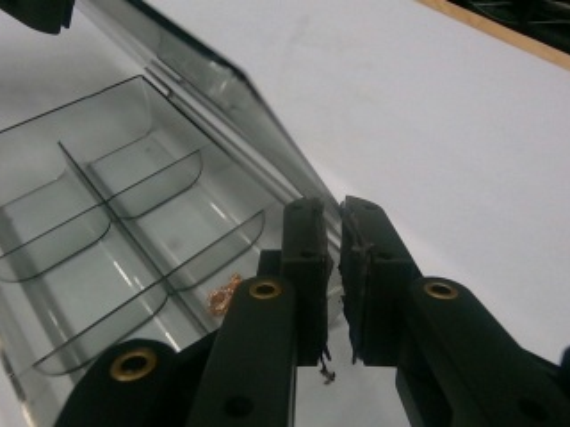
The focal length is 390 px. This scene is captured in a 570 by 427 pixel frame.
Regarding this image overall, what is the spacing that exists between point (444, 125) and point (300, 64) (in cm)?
12.9

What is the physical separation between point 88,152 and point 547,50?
0.436m

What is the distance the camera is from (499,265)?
214mm

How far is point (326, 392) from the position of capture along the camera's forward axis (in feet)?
0.564

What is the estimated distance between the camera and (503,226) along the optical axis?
23.0 cm

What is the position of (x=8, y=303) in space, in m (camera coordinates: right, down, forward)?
(-0.135, 0.044, 0.190)

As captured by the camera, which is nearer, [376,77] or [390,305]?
[390,305]

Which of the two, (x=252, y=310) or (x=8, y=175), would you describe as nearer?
(x=252, y=310)

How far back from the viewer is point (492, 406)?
1.94 inches

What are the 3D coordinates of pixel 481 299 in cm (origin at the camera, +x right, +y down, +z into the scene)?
(10.3, 4.5, 20.1)

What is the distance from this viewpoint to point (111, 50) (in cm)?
33.2

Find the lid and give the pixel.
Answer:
[209,98]

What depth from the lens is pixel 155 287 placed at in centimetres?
19.7

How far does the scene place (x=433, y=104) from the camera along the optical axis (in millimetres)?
301

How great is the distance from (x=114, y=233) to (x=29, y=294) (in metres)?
0.049

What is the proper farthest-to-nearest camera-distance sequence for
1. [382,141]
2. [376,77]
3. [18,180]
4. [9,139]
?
[376,77], [382,141], [18,180], [9,139]

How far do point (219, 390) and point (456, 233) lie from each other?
20.7cm

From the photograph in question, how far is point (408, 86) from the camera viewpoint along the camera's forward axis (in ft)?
1.029
